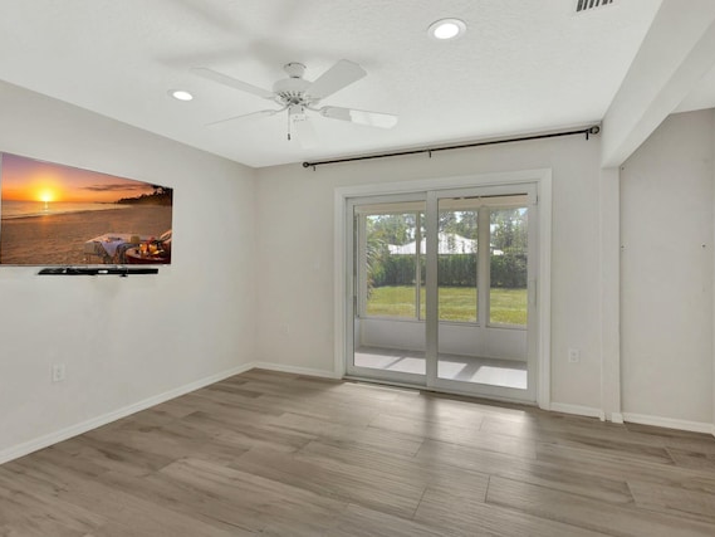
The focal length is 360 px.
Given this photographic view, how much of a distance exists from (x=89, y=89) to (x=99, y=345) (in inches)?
77.5

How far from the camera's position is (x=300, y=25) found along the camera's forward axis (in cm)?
186

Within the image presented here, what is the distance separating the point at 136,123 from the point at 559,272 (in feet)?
13.2

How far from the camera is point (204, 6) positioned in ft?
5.68

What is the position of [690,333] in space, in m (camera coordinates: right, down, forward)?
(2.65, 0.52, 2.88)

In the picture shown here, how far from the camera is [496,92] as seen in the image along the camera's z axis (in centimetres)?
258

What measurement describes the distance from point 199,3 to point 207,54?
1.51 feet

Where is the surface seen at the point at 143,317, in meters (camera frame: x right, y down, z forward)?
(-1.98, 0.46, 3.39)

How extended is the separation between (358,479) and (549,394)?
6.74 feet

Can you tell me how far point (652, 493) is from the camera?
2.10 m

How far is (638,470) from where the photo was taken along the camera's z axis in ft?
7.63

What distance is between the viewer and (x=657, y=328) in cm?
297

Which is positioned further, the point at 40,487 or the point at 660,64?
the point at 40,487

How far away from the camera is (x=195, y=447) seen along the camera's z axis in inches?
106

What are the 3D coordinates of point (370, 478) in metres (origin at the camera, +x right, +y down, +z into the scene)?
(0.08, 1.31, 2.27)

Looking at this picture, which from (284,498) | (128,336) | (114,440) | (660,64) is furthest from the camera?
(128,336)

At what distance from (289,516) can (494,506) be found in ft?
3.68

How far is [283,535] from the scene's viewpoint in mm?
1808

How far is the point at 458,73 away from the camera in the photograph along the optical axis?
7.61 feet

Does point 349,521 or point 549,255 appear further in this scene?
point 549,255

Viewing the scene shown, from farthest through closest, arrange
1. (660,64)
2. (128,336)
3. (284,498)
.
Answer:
(128,336)
(284,498)
(660,64)

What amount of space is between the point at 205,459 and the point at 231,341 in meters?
1.99
